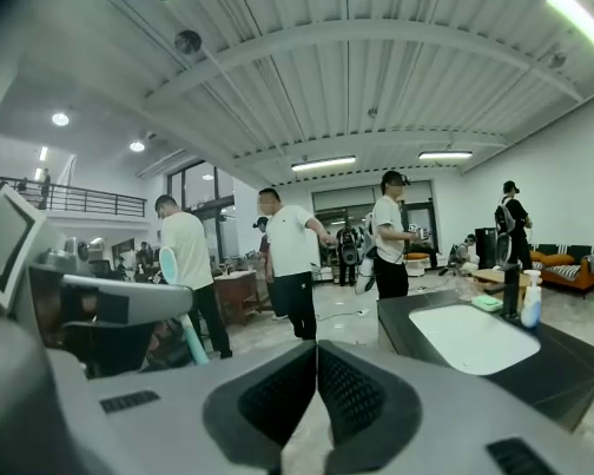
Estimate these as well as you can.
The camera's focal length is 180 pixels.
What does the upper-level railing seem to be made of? Dark metal
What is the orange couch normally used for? Sitting or lounging
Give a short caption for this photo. Several people stand and work in a large white room with a ribbed, arched ceiling.
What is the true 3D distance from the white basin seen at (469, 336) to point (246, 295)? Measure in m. 2.68 m.
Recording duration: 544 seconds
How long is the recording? The recording is 544 seconds long.
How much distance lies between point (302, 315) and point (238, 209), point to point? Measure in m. 4.08 m.
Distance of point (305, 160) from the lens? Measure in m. 3.57 m.
